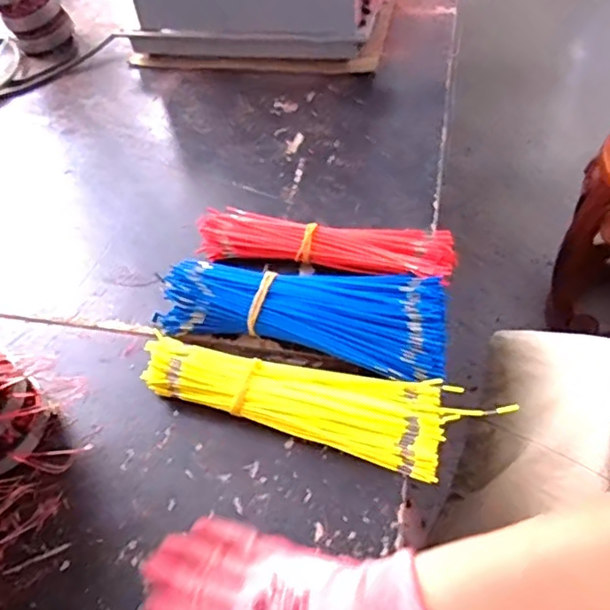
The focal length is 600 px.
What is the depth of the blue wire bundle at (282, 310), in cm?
52.7
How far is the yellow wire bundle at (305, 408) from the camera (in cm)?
47.8
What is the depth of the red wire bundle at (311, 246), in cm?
58.3
